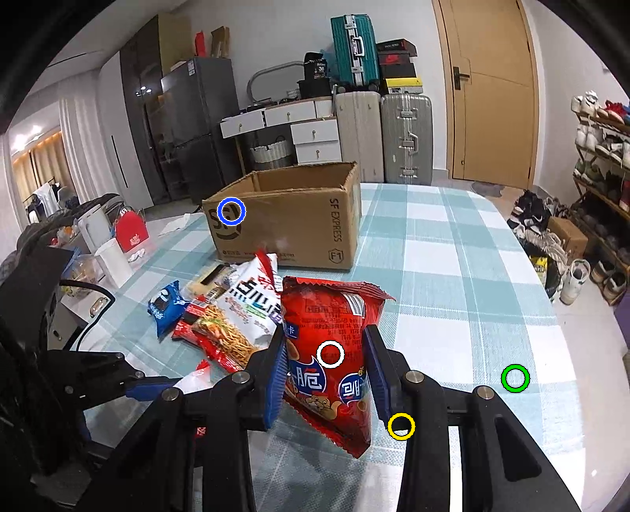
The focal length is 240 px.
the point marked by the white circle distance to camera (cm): 10
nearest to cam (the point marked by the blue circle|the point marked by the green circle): point marked by the green circle
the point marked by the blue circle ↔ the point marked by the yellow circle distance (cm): 34
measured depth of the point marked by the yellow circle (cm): 6
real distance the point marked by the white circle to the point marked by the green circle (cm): 22
